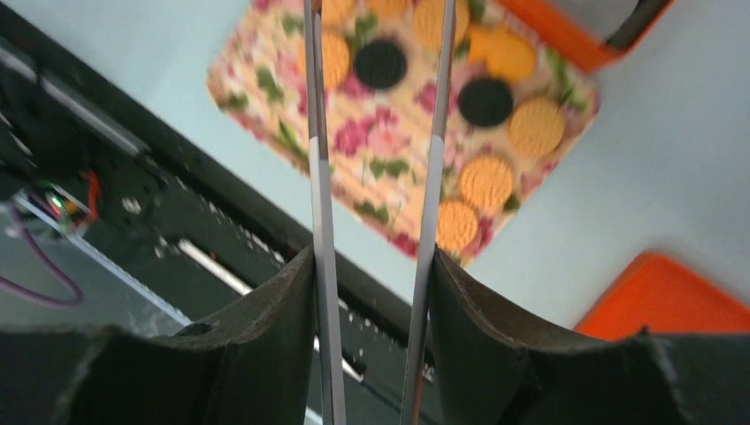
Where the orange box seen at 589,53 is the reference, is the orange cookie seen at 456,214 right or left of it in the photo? left
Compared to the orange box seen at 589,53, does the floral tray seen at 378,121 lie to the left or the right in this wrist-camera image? left
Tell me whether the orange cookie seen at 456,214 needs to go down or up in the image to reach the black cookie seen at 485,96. up
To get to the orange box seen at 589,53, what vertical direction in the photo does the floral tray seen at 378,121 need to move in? up
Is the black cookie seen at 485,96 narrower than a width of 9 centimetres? yes
